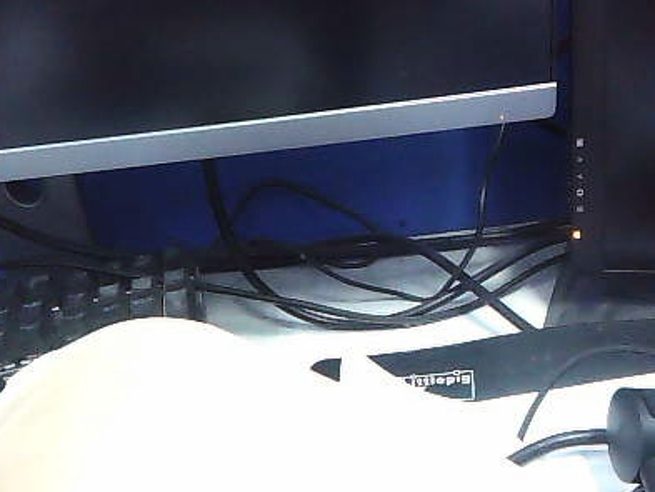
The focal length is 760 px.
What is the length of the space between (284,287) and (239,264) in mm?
36

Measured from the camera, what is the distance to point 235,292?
0.457 meters

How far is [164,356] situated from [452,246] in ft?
0.999

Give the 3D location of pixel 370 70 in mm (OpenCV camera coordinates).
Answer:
(20, -81, 357)

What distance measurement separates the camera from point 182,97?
0.362 meters

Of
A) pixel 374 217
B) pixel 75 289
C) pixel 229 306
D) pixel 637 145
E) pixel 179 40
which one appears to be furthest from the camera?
pixel 374 217

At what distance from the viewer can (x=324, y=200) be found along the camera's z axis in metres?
0.551

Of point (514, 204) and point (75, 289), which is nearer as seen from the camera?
point (75, 289)

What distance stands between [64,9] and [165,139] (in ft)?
0.236

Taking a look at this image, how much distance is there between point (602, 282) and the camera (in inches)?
17.12

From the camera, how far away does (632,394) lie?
11.47 inches

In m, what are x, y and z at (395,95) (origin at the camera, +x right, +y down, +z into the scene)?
(0.032, -0.071, 0.362)

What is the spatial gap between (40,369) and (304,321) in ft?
0.776

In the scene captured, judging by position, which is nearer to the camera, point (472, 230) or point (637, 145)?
point (637, 145)

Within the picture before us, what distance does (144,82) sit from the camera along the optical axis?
35.9 centimetres

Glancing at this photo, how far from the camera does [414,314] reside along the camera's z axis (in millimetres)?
463

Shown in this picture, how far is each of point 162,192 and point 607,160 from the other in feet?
0.971

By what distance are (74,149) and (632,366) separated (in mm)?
294

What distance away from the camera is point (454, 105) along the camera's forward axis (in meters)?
0.363

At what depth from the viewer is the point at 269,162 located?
1.765ft

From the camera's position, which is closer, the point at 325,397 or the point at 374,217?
the point at 325,397

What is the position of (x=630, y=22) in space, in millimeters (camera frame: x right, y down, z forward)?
(138, -101, 355)

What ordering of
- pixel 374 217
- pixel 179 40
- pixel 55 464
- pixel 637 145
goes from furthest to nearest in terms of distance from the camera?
pixel 374 217 > pixel 637 145 > pixel 179 40 > pixel 55 464
